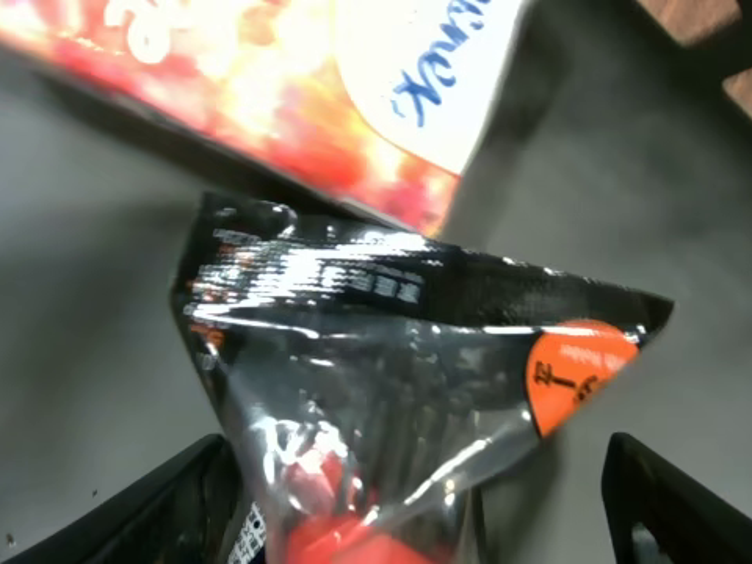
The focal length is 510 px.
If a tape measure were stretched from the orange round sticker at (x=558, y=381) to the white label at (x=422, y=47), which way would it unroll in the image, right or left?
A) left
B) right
A)
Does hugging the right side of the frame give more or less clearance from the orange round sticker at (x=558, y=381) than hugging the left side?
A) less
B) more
A)
